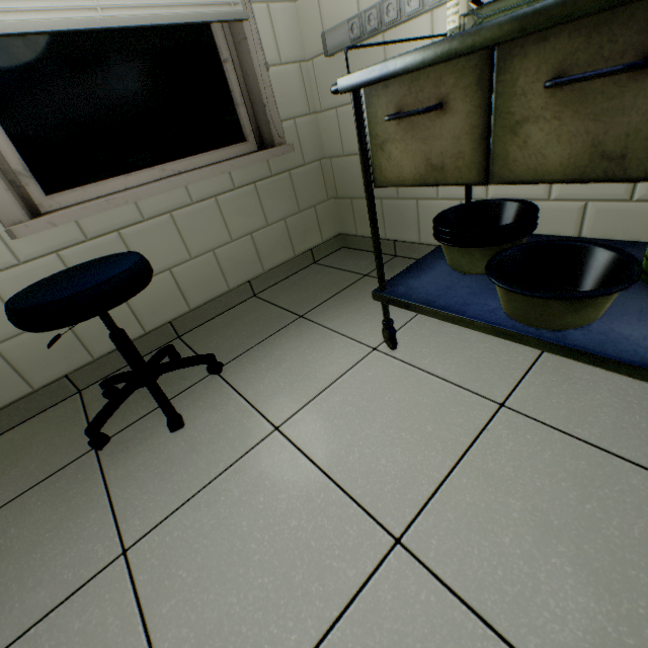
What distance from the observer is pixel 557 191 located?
1272 millimetres

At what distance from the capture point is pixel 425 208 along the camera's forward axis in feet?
5.70

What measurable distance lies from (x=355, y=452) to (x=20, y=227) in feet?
4.71

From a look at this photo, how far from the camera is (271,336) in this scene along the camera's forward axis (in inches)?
62.1

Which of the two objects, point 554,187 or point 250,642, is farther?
point 554,187

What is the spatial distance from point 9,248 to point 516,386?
1911mm

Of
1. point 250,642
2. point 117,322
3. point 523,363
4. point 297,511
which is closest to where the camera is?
point 250,642

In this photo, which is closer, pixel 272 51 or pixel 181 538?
pixel 181 538

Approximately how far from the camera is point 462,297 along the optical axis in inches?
39.6

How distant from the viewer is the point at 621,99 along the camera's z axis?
1.69 feet

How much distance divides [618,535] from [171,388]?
4.82 ft

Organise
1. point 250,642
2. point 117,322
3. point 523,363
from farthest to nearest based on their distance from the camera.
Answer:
point 117,322 → point 523,363 → point 250,642

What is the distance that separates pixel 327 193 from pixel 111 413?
1.75 meters

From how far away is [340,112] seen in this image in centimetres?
183

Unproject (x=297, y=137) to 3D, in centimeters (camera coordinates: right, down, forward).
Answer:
(-16, -111, 192)

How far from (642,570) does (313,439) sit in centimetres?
76

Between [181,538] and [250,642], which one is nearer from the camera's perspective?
[250,642]

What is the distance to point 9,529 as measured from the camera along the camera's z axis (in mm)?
988

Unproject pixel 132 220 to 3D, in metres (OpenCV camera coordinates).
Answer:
(-0.89, -0.48, 1.50)

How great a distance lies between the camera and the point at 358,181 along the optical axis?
199cm

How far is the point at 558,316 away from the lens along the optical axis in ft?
2.45

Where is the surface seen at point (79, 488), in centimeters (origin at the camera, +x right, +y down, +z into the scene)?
(-80, 54, 106)

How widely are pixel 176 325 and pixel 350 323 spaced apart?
951 mm
